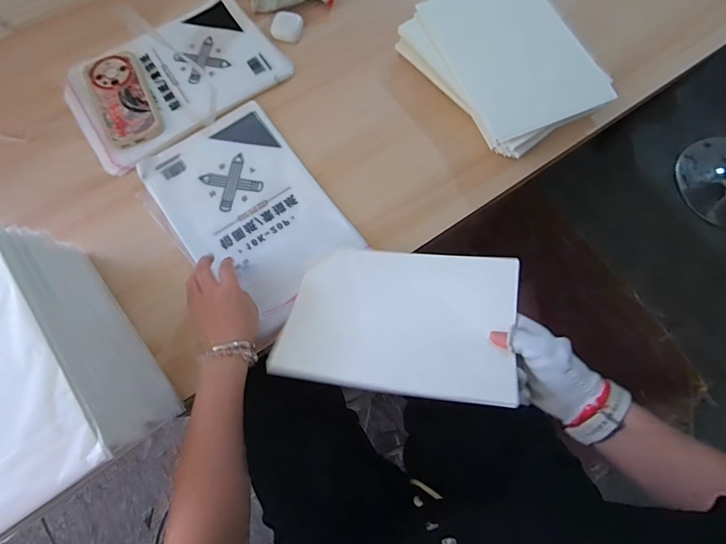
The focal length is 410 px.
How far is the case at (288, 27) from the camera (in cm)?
65.9
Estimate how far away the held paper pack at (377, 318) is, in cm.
47.6
